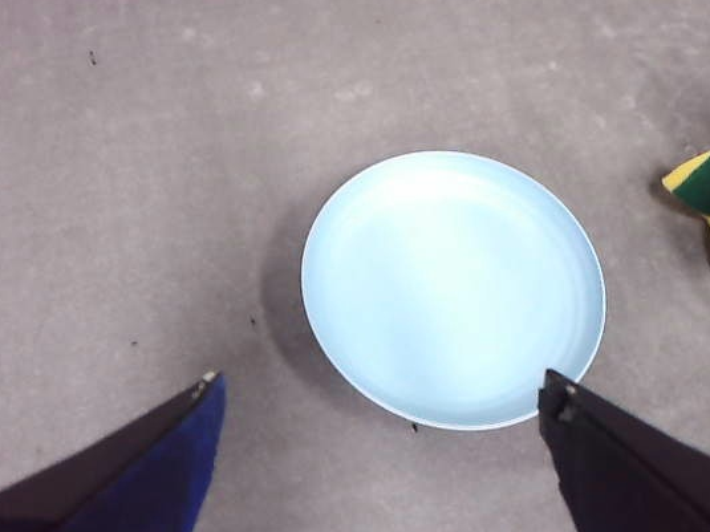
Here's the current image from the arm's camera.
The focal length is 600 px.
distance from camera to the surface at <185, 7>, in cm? 52.9 centimeters
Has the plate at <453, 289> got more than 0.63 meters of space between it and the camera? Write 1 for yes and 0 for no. 0
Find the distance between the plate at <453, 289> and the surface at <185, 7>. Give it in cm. 34.1 centimeters
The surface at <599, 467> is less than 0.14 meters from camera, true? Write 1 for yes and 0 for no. 1
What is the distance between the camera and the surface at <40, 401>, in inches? 14.5 inches
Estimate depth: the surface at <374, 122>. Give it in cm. 48.4 centimeters
